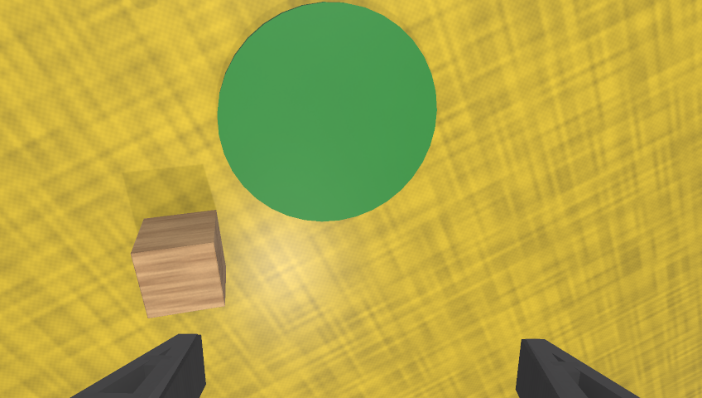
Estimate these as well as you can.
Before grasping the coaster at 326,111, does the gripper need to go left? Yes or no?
yes

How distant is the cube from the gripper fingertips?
3.7 inches.

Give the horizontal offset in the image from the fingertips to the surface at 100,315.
My estimate is 4.6 inches to the left.

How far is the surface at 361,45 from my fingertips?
Close to 4.8 inches.

